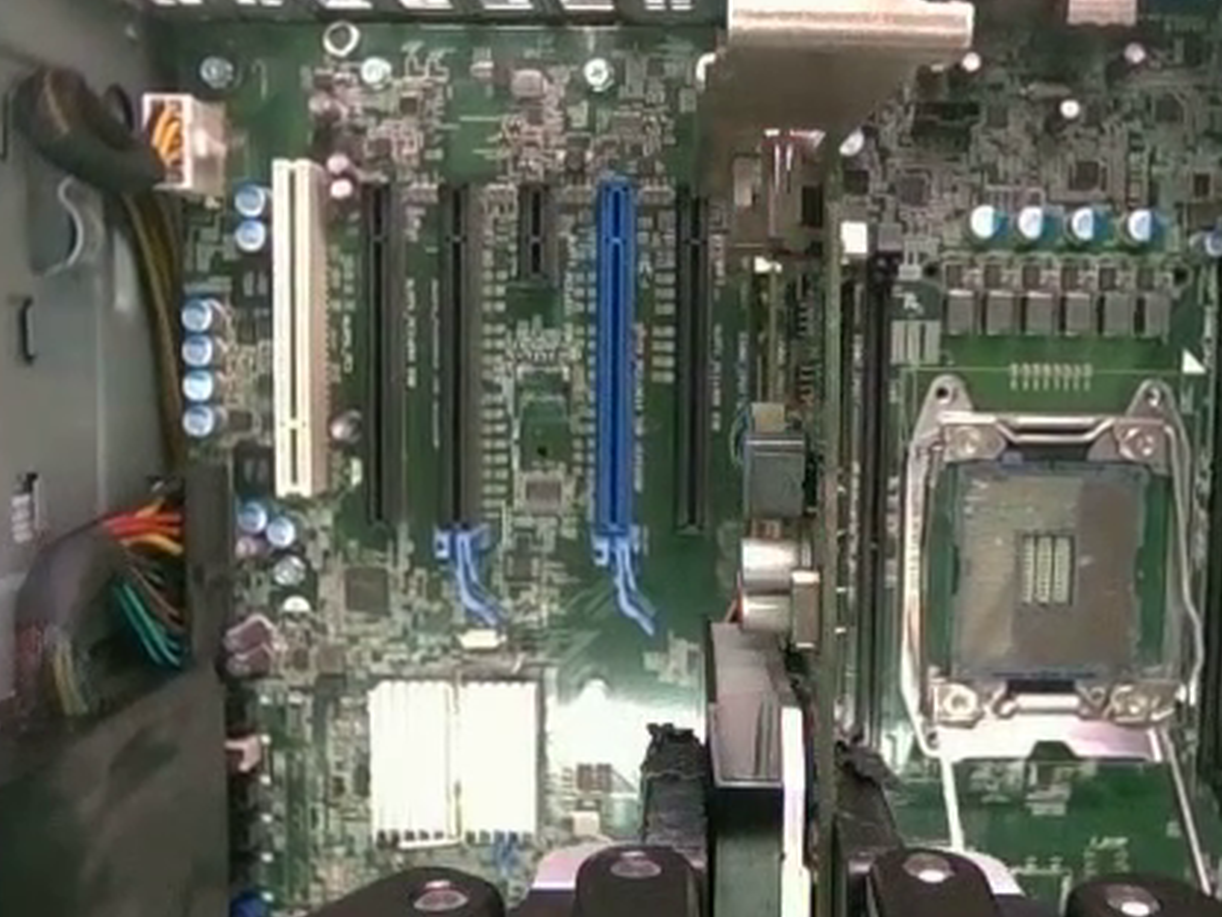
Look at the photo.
Looking through the camera, the motherboard at (489, 339) is about 307 millimeters away.
The real width of the CPU socket is roughly 77 millimeters.
Along the camera's viewing axis, the CPU socket is 310 millimeters out.
The CPU socket at (1044, 580) and the motherboard at (489, 339) are 162 millimeters apart.
